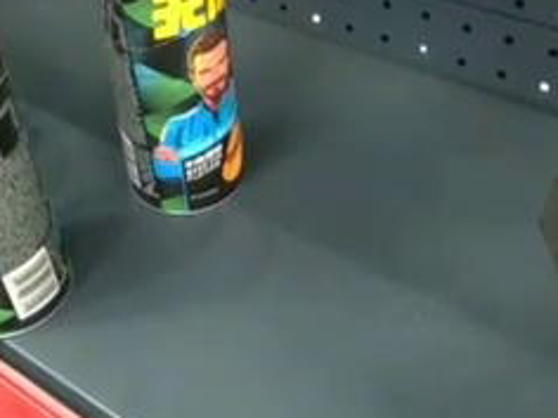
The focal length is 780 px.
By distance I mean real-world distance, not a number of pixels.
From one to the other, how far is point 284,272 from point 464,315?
0.277 ft

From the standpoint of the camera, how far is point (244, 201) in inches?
16.38

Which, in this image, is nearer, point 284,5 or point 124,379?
point 124,379

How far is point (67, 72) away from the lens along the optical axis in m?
0.51

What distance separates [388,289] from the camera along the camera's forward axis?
0.38 meters

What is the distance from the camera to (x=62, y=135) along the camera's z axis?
0.46m

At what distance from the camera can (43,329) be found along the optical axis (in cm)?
35.8

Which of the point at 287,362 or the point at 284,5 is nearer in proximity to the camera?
the point at 287,362

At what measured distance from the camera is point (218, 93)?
0.36 m

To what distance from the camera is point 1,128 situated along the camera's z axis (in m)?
0.28

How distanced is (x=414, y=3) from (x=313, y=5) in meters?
0.07

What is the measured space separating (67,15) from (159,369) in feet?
1.04

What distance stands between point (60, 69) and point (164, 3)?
22.8 cm

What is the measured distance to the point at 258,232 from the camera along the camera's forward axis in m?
0.40

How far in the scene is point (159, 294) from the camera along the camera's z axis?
37.3 cm

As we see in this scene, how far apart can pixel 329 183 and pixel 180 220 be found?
8.3cm

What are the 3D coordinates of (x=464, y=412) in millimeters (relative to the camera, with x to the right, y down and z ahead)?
(75, 84, 331)

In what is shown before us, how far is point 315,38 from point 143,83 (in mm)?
211

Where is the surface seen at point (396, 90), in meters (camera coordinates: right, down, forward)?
(0.067, -0.070, 0.480)

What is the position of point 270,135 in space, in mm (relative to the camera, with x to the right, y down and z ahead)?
(-7, -42, 453)
